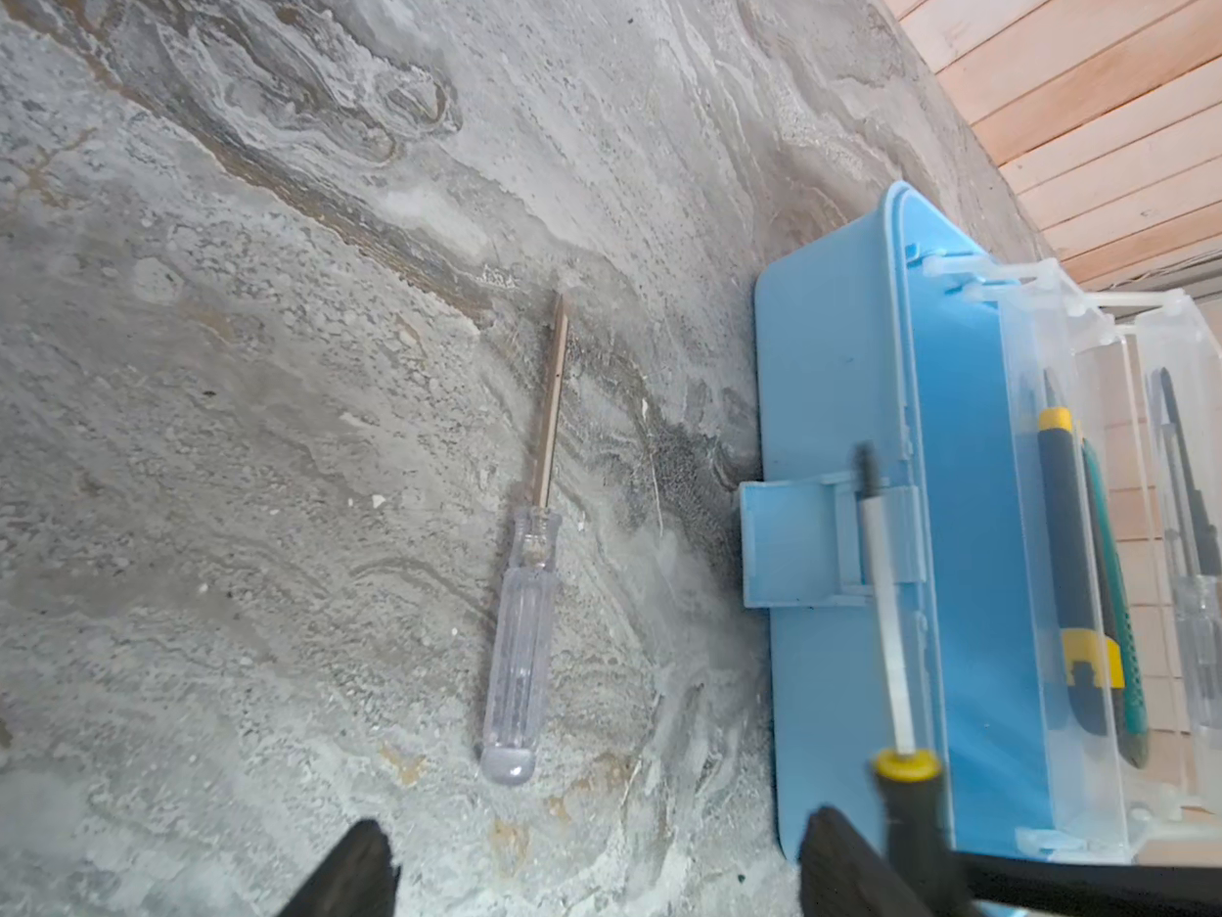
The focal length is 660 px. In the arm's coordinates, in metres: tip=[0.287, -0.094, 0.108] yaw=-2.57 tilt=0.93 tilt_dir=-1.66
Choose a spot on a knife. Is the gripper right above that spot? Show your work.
Knife: pixel (1069, 559)
Going straight down, the gripper lands at: (341, 761)
Error right in the picture ≈ 0.294 m
Error up in the picture ≈ 0.059 m
Picture right, in the arm's axes = (cos(yaw), sin(yaw)) = (cos(-2.57), sin(-2.57)) = (-0.841, -0.541)
Picture up, in the arm's axes = (-sin(yaw), cos(yaw)) = (0.541, -0.841)
Move = error right * picture right + error up * picture up = 0.294 * (-0.841, -0.541) + 0.059 * (0.541, -0.841) = (-0.215, -0.209) m
Target = tip + move = (0.287, -0.094) + (-0.215, -0.209) = (0.072, -0.303) m
Length of the move = sqrt((-0.215)^2 + (-0.209)^2) = 0.300 m
Lined up (within 0.02 m)? 0.300 >= 0.02, so no
